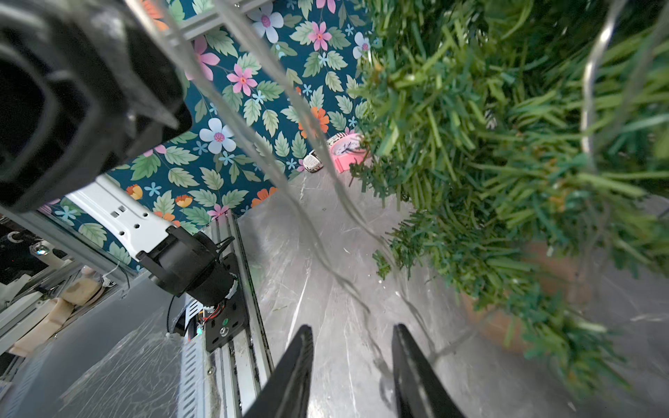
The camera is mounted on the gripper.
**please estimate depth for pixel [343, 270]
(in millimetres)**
Approx. 393 millimetres.

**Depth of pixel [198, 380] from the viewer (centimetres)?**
Approx. 34.7 centimetres.

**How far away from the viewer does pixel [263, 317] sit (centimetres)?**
Approx. 39.1 centimetres.

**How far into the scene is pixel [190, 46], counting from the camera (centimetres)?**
Approx. 52.2 centimetres.

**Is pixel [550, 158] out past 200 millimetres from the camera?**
Nope.

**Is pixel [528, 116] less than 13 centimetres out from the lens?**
Yep.

